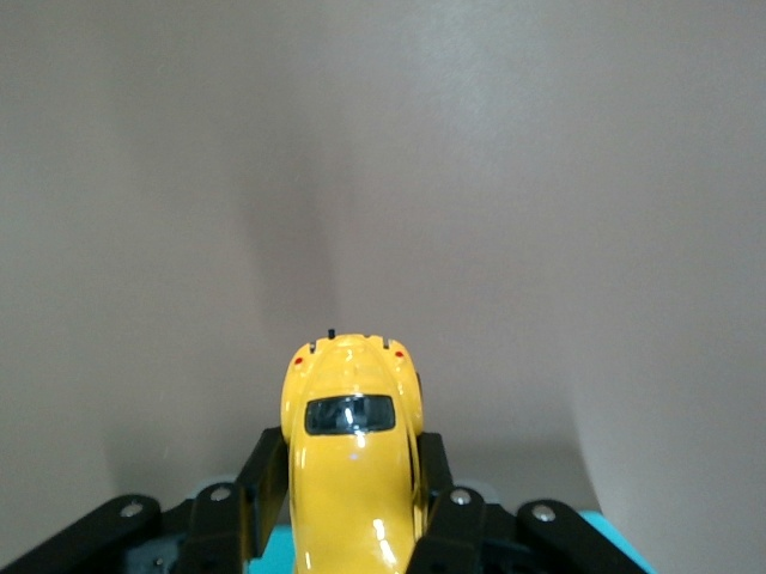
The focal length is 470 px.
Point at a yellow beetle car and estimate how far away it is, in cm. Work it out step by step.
Location: (352, 403)
Opposite edges: (288, 454), (417, 451)
Apparent size = √((417 − 288)² + (454 − 451)²) = 129 px
Actual size ≈ 3.9 cm
Depth = focal length × actual size ÷ apparent size = 470 × 3.9 ÷ 129 = 14.2 cm
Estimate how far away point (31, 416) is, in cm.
33.1
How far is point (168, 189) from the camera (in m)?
0.312
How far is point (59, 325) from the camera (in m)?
0.324
